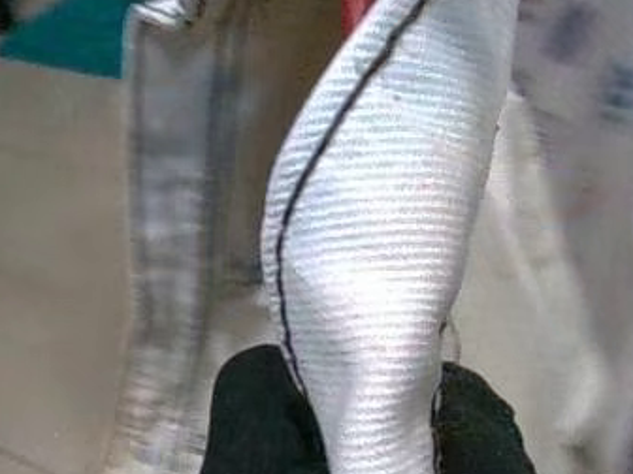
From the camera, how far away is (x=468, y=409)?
0.233ft

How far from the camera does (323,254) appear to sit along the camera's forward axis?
0.059 metres

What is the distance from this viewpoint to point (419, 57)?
5.9 cm

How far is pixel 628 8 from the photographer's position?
51.4 cm

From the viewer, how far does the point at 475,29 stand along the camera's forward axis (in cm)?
6.1

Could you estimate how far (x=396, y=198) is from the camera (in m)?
0.058

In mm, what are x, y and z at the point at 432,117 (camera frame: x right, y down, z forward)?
(9, -9, 59)

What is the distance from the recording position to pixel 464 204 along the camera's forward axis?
0.062 meters

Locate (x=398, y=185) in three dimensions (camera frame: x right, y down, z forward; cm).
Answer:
(0.6, -0.4, 5.8)

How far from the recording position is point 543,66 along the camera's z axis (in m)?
0.619

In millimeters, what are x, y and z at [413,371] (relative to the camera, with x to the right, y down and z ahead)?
(8, 11, 59)

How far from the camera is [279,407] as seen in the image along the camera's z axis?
6.7 cm
